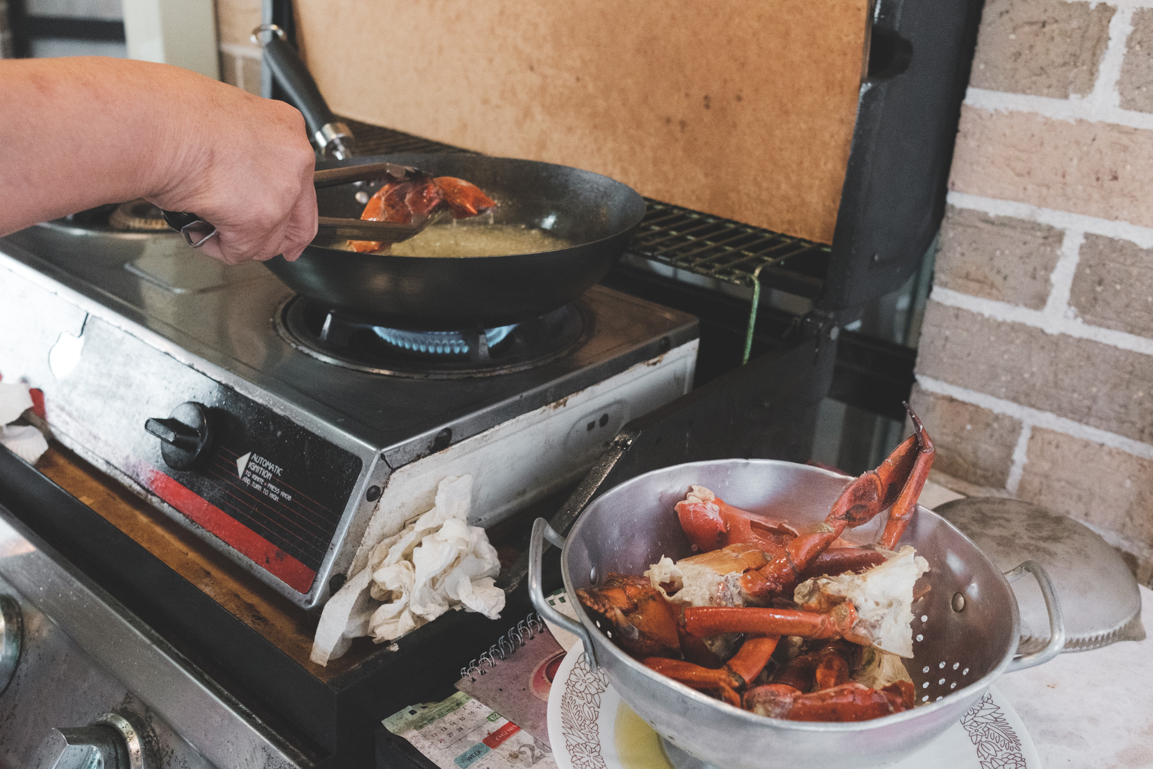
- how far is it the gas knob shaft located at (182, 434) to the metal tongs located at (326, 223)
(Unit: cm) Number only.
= 17.9
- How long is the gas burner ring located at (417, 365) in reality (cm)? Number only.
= 23.3
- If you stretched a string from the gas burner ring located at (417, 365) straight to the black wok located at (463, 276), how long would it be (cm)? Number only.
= 10.3
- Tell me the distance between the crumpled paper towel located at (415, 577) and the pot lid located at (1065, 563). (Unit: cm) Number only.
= 46.2
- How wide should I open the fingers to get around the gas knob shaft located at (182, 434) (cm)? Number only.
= 4.8
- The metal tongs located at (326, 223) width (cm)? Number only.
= 4.7
